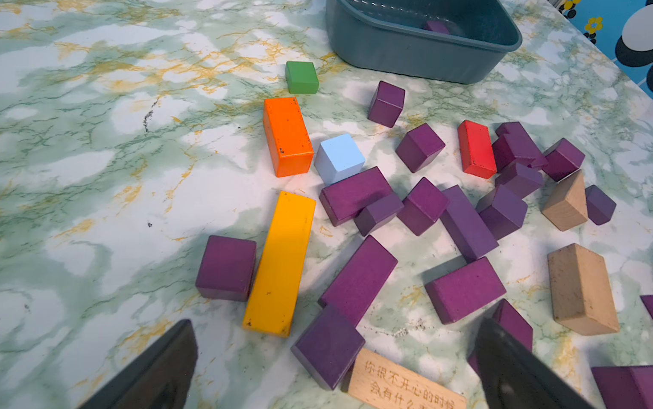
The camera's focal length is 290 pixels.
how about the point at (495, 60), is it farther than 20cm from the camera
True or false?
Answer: true
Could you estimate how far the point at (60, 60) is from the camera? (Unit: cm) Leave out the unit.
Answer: 24
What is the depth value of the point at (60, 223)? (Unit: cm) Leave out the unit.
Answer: 19
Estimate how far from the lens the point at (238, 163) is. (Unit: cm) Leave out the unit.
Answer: 24
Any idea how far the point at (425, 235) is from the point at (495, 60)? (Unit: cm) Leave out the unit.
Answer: 23
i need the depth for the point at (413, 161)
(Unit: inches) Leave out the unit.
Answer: 11
